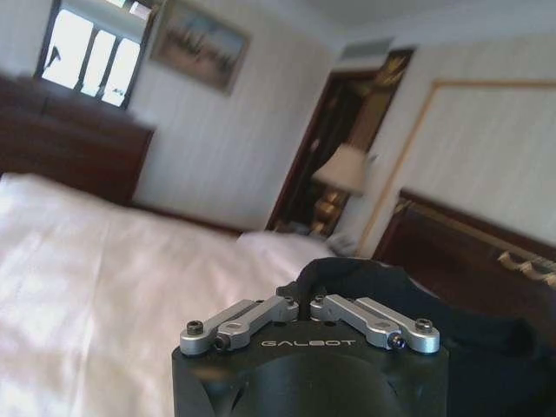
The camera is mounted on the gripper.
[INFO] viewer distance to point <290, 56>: 3.5 metres
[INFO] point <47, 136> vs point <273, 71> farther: Point <273, 71>
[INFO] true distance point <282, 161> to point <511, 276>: 2.7 metres
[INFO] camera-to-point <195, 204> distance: 3.7 metres
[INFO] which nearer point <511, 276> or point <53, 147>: Point <511, 276>
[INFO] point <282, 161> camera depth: 3.9 metres
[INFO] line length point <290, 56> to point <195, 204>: 1.9 metres
